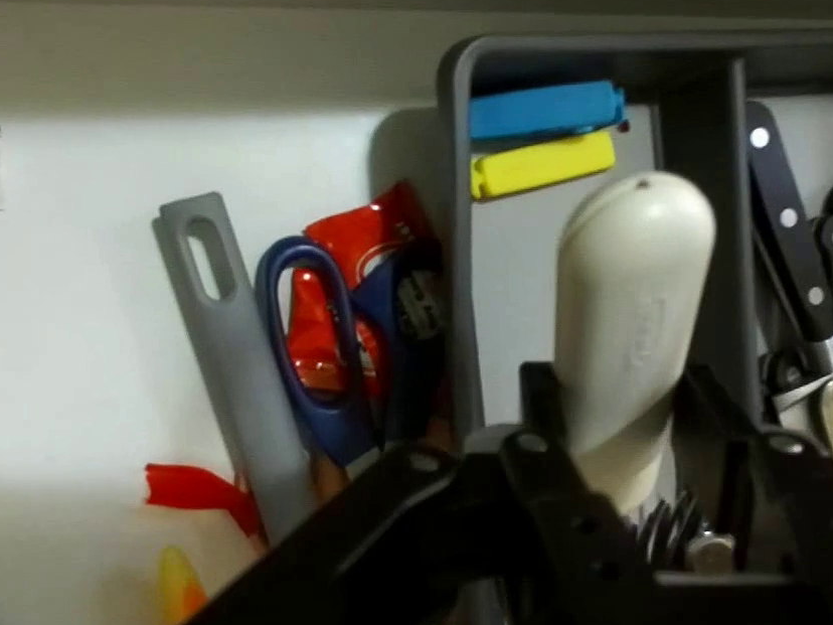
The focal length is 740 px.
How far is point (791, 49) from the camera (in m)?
0.26
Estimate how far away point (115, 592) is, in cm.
25.1
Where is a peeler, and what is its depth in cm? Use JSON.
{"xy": [632, 291], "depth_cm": 14.1}
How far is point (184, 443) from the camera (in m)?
0.26
